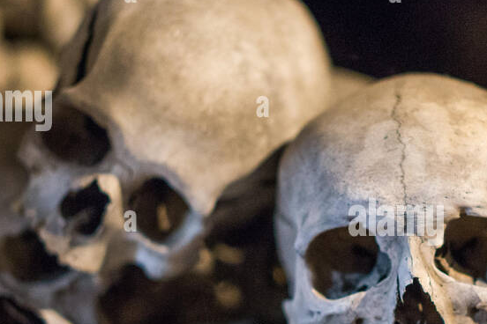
What's the actual width across the skull eye socket at column 345, row 263? Measure in mm.
=> Something like 41 mm.
